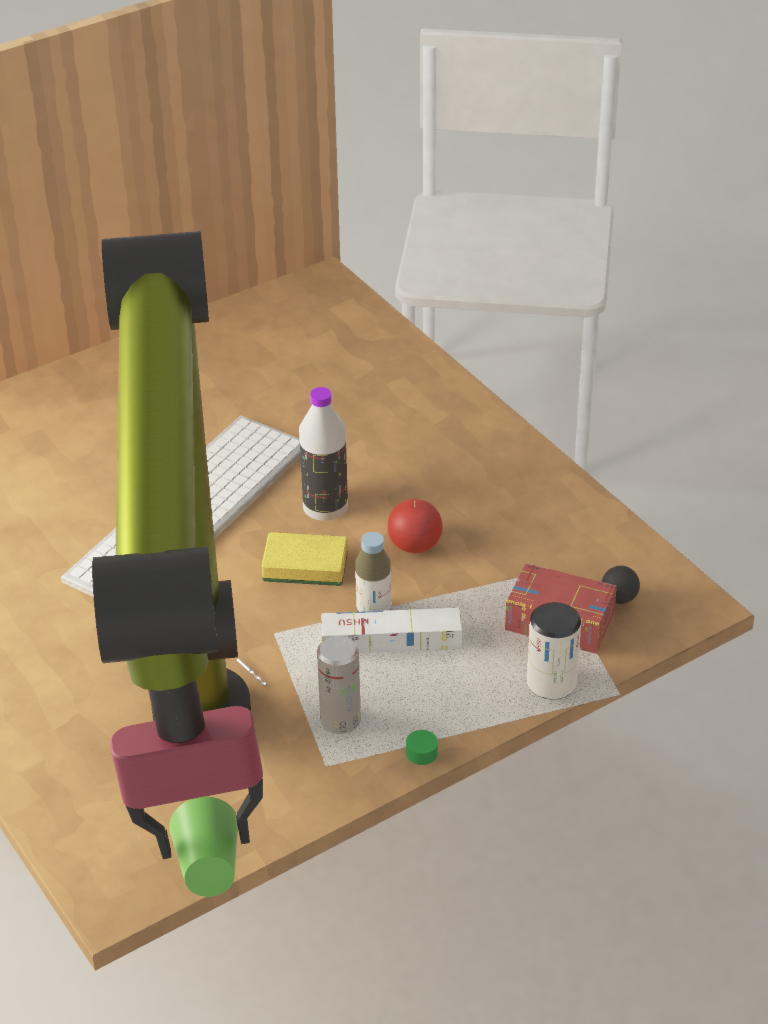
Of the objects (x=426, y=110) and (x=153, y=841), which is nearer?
(x=153, y=841)

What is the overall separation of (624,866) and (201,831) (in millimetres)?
1715

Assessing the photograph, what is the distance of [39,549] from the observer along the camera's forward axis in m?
2.820

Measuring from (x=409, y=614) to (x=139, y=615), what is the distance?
0.936 meters

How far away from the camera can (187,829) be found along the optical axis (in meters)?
1.931

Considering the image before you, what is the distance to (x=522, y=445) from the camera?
298.6 cm

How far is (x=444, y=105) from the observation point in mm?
4195

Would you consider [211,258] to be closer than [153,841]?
No

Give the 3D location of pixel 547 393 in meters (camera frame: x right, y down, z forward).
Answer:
(0.380, -0.275, 4.542)

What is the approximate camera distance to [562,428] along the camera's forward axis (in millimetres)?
4443

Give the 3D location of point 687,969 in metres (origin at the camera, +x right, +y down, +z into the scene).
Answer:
(0.516, 0.778, 3.324)

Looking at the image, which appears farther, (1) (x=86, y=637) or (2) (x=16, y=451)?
(2) (x=16, y=451)

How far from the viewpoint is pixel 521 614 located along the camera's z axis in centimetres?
265.0

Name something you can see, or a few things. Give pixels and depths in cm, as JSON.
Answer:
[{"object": "ball", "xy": [623, 583], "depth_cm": 268.3}, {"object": "box", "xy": [397, 629], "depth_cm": 263.3}]

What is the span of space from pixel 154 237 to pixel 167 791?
0.602 metres

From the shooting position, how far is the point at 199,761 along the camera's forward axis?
1.858 metres

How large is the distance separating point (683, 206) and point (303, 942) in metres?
2.526

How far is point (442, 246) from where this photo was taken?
13.721 ft
